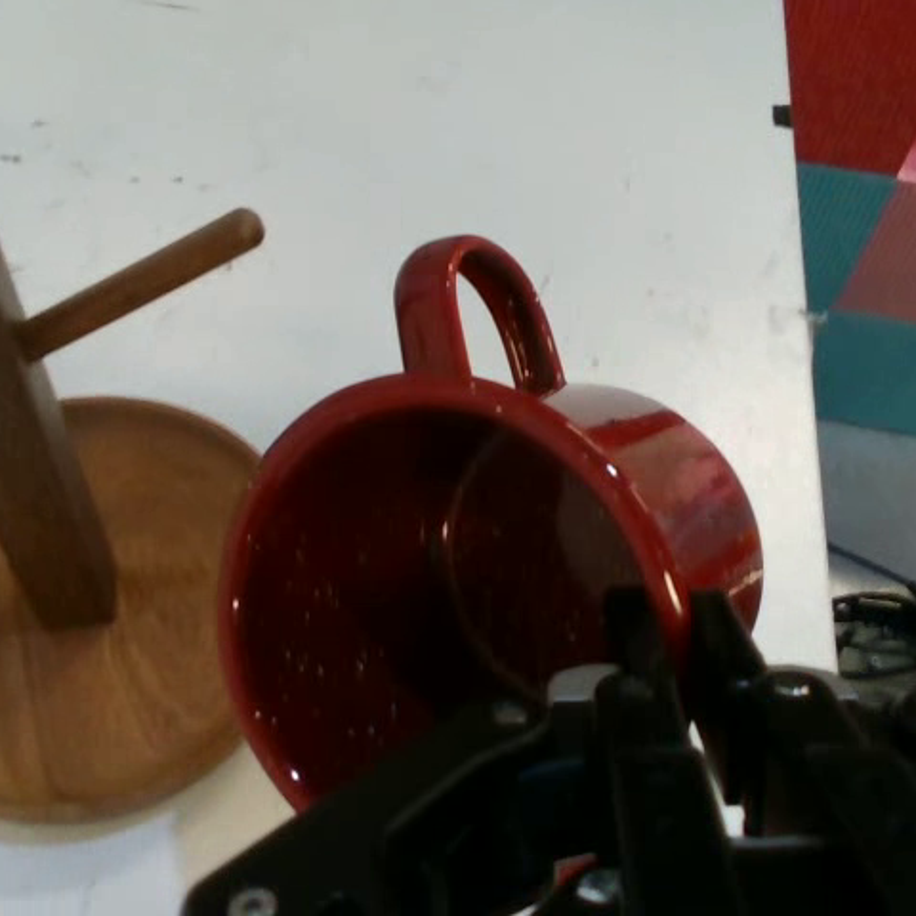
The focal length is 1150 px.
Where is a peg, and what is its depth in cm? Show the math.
Position in the image: (138, 281)
Edge pixels: (20, 345), (261, 221)
Span in pixels = sqrt((261 - 20)^2 + (345 - 221)^2) = 271 px
Actual span ≈ 6.2 cm
Depth = focal length * actual span / span in pixels = 1150 * 6.2 / 271 = 26.3 cm
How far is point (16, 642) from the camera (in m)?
0.36
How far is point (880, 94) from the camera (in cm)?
83.7
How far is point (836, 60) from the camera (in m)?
0.82
